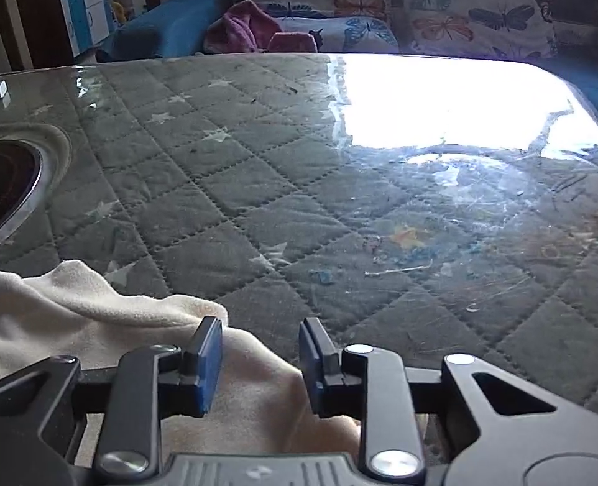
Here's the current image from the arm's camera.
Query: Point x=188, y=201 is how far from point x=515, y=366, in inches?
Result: 8.6 inches.
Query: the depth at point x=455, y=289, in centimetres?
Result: 22.6 centimetres.
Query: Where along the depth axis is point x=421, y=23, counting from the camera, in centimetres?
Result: 152.1 centimetres.
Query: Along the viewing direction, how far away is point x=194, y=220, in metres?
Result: 0.281 metres.
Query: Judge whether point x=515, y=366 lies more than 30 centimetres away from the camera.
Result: No.
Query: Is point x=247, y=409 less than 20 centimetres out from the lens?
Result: Yes.
